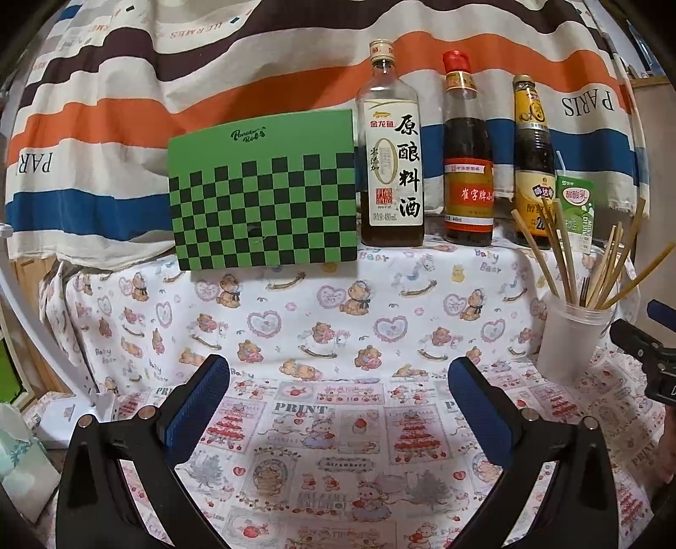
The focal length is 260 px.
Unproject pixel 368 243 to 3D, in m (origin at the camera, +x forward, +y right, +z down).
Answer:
(0.279, 0.034, -0.042)

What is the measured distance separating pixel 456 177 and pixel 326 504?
0.338m

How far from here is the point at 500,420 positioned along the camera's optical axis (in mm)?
60

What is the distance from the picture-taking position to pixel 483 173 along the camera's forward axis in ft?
0.792

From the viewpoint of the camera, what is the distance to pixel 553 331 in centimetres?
22.4

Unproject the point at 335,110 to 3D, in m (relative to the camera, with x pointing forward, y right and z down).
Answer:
(0.180, -0.001, -0.140)

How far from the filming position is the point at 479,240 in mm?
269

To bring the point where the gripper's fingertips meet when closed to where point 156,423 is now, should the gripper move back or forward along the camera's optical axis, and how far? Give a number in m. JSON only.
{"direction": "back", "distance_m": 0.073}

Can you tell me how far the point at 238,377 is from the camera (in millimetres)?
286

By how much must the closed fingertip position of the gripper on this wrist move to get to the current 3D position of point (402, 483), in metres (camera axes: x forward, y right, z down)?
(0.018, 0.050, 0.119)

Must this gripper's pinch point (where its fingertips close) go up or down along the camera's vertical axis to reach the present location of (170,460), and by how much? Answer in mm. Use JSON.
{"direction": "down", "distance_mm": 18}

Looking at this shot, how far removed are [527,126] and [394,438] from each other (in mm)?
392

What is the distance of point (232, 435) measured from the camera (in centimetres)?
19.9

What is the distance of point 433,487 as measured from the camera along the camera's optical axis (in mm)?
140

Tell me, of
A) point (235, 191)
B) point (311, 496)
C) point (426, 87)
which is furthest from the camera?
point (426, 87)

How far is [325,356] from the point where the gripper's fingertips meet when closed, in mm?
157

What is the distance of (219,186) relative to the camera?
0.654 feet

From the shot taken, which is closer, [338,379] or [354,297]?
[354,297]

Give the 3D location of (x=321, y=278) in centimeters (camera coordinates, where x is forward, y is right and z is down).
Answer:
(25.0, -1.4, -0.4)

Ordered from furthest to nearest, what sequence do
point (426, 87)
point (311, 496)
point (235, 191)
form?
point (426, 87)
point (235, 191)
point (311, 496)

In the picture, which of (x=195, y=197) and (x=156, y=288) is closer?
(x=195, y=197)

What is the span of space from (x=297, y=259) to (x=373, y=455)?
0.182 meters

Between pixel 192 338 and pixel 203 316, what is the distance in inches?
1.45

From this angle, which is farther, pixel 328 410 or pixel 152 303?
pixel 152 303

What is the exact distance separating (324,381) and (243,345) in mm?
101

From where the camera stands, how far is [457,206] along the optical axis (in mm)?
269

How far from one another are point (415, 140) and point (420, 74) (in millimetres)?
108
